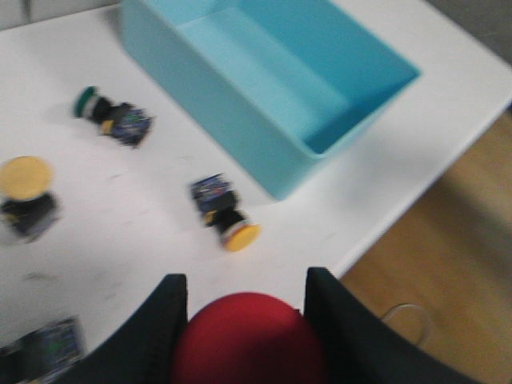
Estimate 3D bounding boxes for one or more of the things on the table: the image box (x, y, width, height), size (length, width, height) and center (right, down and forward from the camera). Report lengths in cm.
1. black plastic part: [215, 209, 31, 26]; [2.0, 1.9, 3.2]; [-2.9, 3.2, 39.6] cm
2. small bottle: [190, 174, 71, 77]; [7.9, 3.7, 3.7]; [-3.4, 2.3, 39.6] cm
3. black plastic part: [196, 190, 42, 36]; [3.6, 2.8, 3.1]; [-4.0, 1.9, 40.1] cm
4. black plastic part: [90, 97, 23, 27]; [2.2, 1.7, 2.9]; [-16.4, -8.2, 42.2] cm

